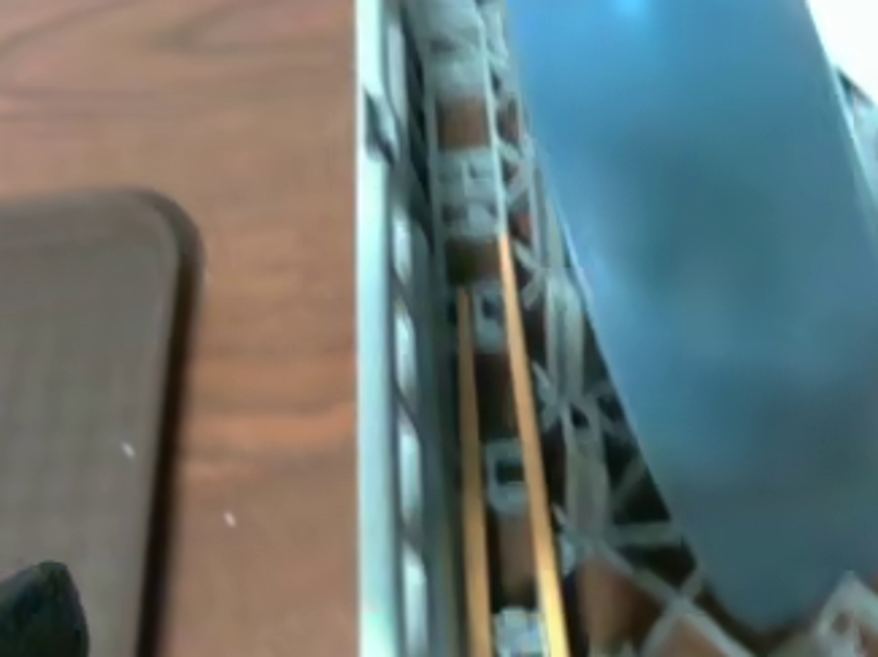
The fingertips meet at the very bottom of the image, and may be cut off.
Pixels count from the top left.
TCP advance needed to reach the chopsticks at (541, 533) ... 16.8 cm
wrist cam up-down from the gripper's centerline to the blue dish at (725, 271) ... up: 1.7 cm
left/right shift for the chopsticks at (541, 533) ... right: 1.3 cm
